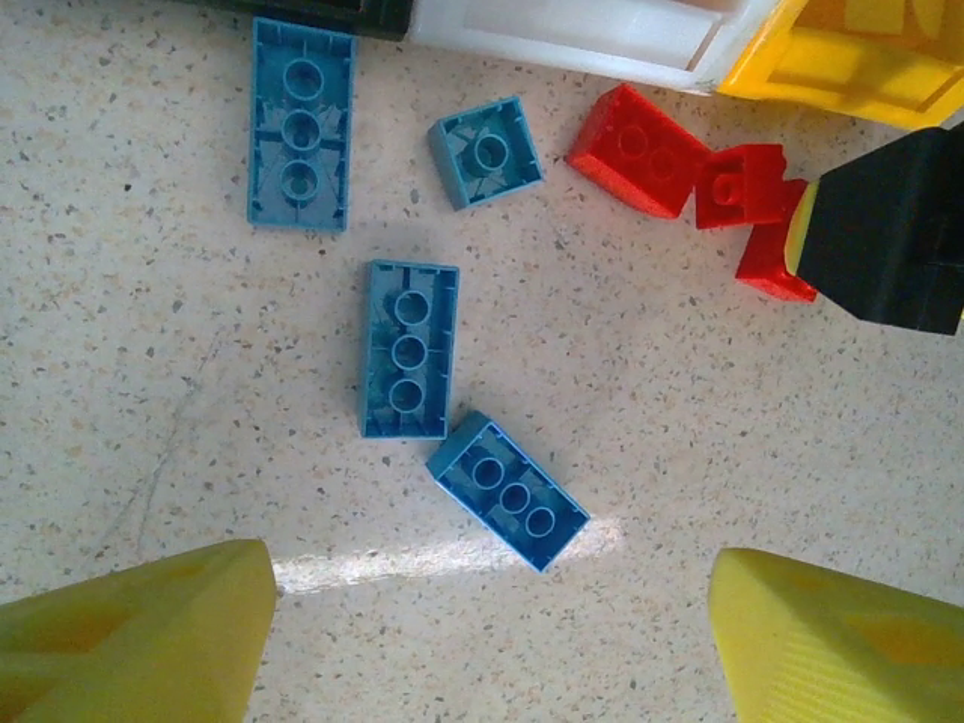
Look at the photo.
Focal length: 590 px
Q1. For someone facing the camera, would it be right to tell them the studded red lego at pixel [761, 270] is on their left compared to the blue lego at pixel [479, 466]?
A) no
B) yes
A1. B)

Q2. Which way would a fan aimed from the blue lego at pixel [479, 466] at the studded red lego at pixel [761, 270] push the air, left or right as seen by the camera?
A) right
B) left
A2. A)

